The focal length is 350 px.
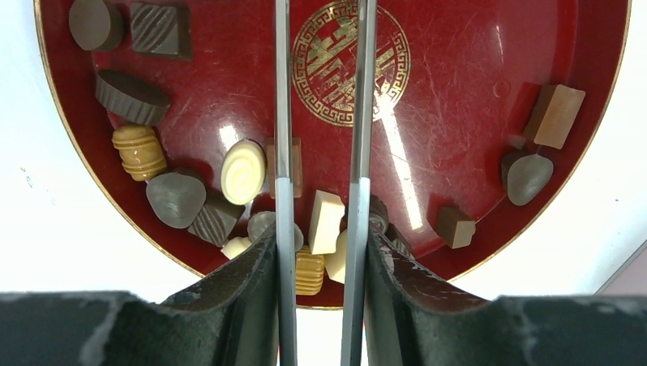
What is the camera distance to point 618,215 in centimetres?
26.1

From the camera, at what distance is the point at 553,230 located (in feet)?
0.849

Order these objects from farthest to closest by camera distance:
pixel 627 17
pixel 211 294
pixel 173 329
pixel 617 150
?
1. pixel 617 150
2. pixel 627 17
3. pixel 211 294
4. pixel 173 329

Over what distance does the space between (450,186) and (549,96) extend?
3.11 inches

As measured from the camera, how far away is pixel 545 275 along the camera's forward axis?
273 millimetres

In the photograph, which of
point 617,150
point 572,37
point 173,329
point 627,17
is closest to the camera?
point 173,329

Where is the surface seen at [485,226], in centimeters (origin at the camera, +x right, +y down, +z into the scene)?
(11.1, 3.0, 23.8)

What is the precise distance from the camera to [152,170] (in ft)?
0.639

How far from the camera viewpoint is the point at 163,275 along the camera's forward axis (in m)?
0.236

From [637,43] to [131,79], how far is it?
0.305 meters

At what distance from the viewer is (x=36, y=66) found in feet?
0.610

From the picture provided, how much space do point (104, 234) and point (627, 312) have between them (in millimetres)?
253

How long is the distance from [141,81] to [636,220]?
358 millimetres

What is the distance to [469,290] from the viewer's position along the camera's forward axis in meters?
0.269

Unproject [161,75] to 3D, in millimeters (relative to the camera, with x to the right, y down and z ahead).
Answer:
(-89, -60, 193)

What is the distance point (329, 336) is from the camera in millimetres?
269

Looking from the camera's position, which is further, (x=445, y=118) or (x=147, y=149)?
(x=445, y=118)

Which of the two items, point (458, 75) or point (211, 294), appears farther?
point (458, 75)

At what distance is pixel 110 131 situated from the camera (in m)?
0.194

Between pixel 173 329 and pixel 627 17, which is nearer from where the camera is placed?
pixel 173 329

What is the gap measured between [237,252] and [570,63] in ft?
0.767

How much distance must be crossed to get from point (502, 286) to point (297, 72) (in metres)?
0.223

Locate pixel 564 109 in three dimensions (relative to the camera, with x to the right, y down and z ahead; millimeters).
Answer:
(145, -44, 207)
